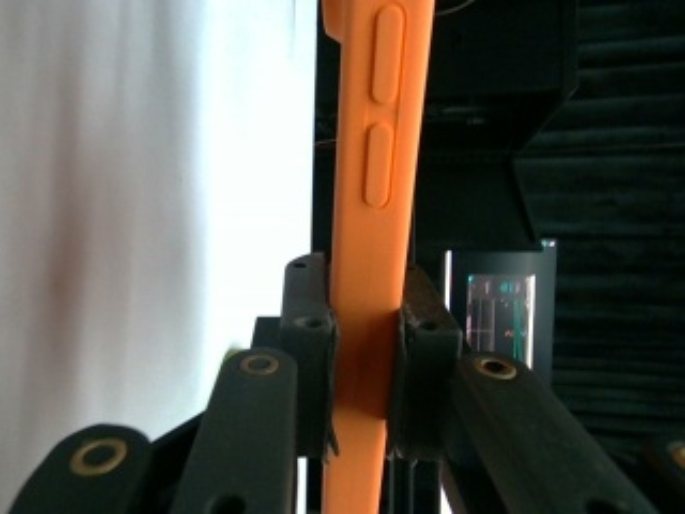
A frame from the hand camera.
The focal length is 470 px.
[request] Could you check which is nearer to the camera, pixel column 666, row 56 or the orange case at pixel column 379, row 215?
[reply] orange case at pixel column 379, row 215
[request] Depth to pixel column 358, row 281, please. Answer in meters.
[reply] 0.080
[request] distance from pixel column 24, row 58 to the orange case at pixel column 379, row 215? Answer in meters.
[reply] 0.104
